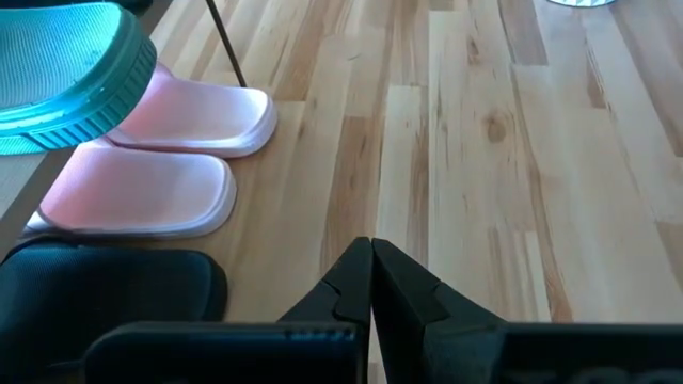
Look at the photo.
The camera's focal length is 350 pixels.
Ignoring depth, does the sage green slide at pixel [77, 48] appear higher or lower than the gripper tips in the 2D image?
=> higher
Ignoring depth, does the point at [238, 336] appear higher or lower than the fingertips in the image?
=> lower
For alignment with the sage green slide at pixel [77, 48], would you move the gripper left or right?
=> left
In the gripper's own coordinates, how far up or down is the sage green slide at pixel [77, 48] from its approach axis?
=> up 6.5 centimeters
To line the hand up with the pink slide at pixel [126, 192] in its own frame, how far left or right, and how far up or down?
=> left 20.5 centimeters / down 4.7 centimeters
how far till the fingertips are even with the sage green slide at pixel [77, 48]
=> about 6.5 centimeters
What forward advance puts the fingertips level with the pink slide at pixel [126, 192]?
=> about 19.1 centimeters
